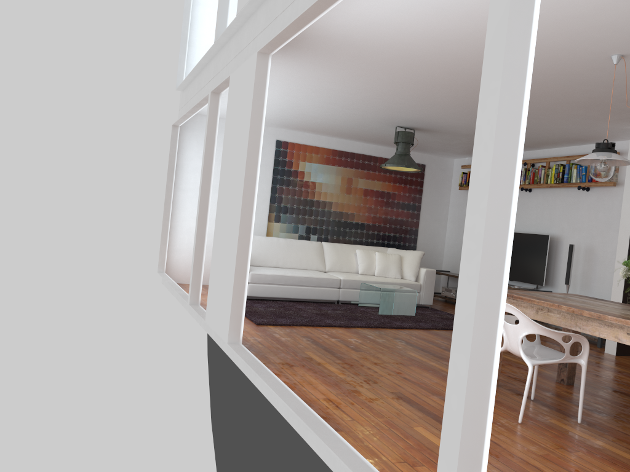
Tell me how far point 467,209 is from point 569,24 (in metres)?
2.52

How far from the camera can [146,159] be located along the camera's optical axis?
9210 millimetres

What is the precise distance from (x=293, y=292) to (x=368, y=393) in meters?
3.62

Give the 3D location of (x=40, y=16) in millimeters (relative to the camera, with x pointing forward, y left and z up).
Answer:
(7596, 3825, 3062)

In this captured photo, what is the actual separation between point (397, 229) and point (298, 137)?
2.36 metres

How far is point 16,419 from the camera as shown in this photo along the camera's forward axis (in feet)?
22.3

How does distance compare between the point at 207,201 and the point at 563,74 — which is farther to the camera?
the point at 207,201

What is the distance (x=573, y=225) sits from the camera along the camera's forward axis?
7.29 m

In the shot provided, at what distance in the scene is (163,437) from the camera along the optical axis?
25.9 feet

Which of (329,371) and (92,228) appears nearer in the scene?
(329,371)

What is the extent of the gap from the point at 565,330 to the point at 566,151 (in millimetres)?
3865

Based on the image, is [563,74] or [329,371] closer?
[329,371]

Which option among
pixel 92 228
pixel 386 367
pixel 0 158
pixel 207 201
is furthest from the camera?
pixel 92 228

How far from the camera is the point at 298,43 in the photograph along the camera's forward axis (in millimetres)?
4344

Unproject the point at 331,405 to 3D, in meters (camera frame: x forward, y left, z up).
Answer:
(3.32, -0.10, -1.03)

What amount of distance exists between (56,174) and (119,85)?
1741mm

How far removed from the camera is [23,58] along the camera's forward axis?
7.64m

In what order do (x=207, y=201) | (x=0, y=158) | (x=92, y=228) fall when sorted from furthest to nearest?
(x=92, y=228)
(x=0, y=158)
(x=207, y=201)

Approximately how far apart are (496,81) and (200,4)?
24.1 ft

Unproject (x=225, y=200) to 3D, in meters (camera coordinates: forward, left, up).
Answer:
(4.34, 0.71, 0.28)

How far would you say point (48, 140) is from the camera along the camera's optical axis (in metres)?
8.12

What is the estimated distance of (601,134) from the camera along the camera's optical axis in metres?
6.52

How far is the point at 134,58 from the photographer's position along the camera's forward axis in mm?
8700
